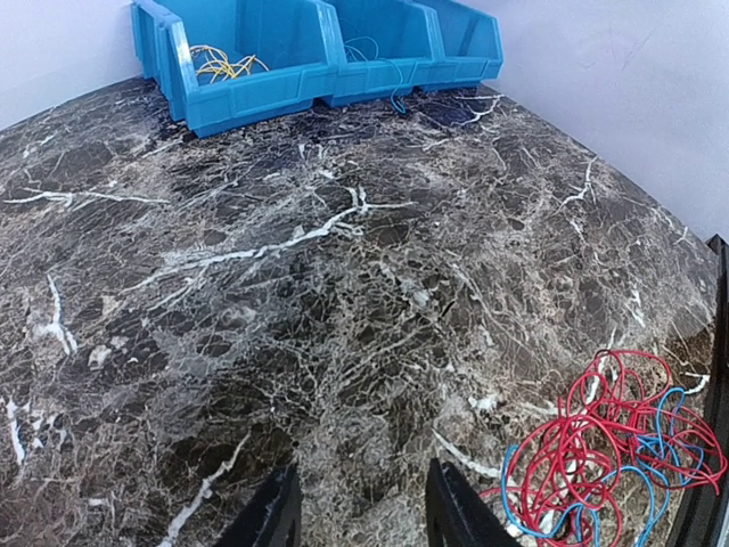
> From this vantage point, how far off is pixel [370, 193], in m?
Roughly 0.313 meters.
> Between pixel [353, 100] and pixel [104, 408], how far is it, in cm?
Roughly 38.2 centimeters.
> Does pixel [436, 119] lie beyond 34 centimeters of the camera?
Yes.
